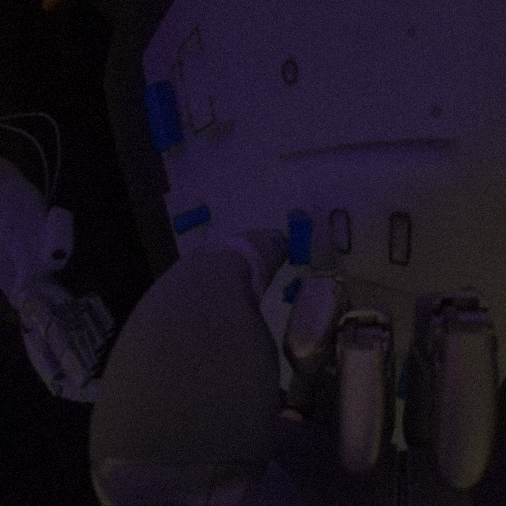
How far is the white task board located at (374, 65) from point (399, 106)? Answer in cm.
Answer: 2.0 cm
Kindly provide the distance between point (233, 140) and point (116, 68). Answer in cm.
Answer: 37.6 cm
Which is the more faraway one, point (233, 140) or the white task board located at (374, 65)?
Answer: point (233, 140)
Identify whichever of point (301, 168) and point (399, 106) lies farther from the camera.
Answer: point (301, 168)
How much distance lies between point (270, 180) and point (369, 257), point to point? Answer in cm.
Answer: 8.3 cm
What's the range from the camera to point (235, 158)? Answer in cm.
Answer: 18.9 cm
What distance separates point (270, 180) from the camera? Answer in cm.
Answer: 16.8 cm
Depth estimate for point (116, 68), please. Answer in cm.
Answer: 36.1 cm
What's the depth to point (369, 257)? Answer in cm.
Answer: 12.4 cm
